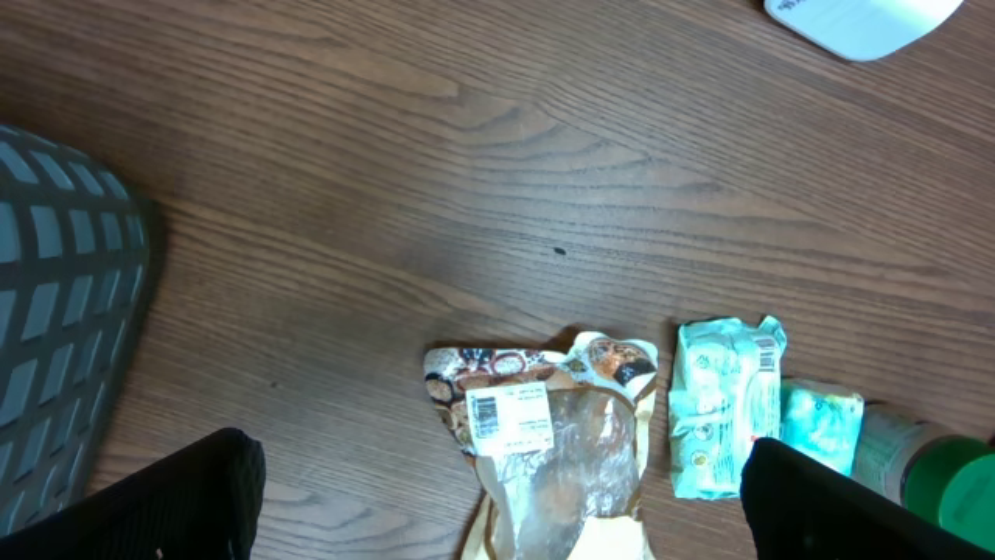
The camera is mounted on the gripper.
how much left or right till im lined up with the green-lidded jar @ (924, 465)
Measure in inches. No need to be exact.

10 right

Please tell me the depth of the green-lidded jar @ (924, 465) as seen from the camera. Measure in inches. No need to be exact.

12

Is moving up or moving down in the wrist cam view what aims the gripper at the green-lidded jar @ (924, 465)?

down

